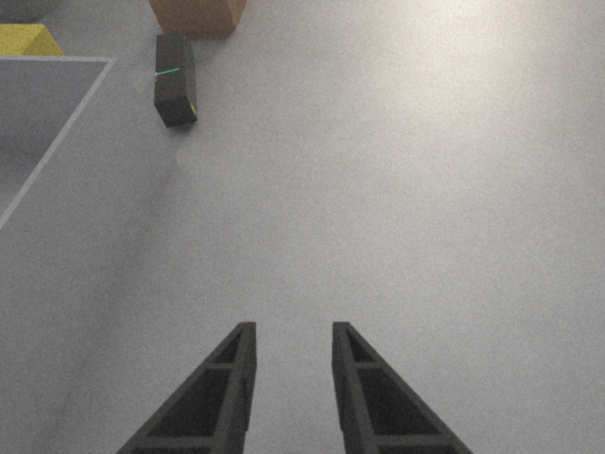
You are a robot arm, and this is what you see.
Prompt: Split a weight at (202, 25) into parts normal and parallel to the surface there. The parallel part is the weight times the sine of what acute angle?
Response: 90°.

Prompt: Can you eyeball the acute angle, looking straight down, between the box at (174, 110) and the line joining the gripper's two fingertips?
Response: 81°.

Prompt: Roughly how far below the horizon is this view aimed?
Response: 56°.

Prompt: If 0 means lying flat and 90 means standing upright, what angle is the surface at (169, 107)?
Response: 90°.

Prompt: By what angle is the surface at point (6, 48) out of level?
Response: 0°.

